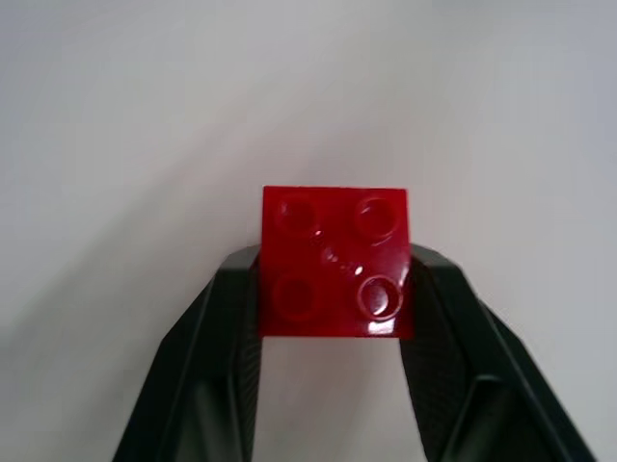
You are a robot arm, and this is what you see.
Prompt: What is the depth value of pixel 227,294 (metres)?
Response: Its depth is about 0.069m.

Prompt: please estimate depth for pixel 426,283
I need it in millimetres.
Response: It's 74mm away.

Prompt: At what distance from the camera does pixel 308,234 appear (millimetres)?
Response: The depth is 80mm.

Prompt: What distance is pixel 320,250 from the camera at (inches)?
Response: 3.1in or so.

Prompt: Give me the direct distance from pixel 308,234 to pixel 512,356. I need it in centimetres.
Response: Around 4.3cm.

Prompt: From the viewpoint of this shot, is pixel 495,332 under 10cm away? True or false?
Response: True

